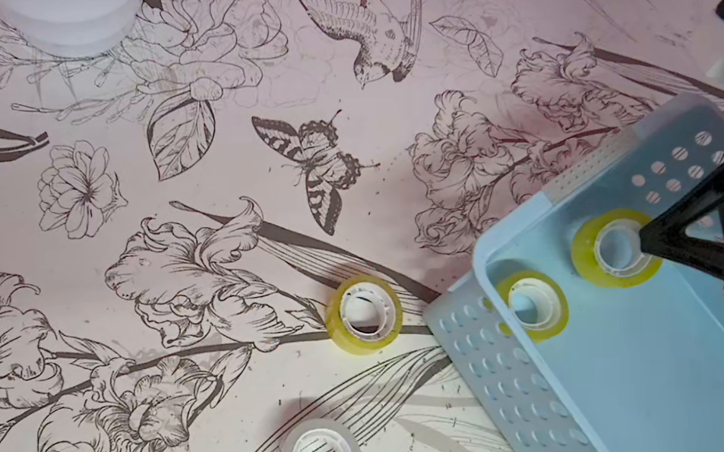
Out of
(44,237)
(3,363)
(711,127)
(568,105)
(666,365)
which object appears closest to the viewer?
(3,363)

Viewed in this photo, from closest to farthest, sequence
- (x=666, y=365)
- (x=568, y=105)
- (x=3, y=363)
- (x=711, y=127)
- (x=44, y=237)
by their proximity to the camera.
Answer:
(x=3, y=363) → (x=44, y=237) → (x=711, y=127) → (x=666, y=365) → (x=568, y=105)

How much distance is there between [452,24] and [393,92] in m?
0.09

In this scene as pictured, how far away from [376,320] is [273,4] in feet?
0.81

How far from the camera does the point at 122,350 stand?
0.910 feet

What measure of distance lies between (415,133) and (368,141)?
0.125 feet

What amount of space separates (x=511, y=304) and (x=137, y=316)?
0.785ft

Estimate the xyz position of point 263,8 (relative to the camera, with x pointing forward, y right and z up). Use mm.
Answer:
(413, -81, 156)

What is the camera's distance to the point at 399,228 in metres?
0.37

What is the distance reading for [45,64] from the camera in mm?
335

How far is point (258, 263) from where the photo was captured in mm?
328

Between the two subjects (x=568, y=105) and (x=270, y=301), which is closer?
(x=270, y=301)

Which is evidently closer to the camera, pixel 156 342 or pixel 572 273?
pixel 156 342

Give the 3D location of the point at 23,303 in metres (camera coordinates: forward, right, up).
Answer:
(0.268, -0.201, -0.042)

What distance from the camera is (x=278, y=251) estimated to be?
33.6 cm

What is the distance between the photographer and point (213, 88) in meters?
0.37

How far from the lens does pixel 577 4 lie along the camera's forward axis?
0.52m

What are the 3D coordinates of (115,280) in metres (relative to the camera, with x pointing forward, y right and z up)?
(0.292, -0.153, -0.031)

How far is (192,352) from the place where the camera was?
0.29 metres

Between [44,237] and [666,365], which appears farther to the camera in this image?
[666,365]

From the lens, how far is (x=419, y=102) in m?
0.42

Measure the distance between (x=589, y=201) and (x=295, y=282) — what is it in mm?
223

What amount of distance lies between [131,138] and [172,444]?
192mm
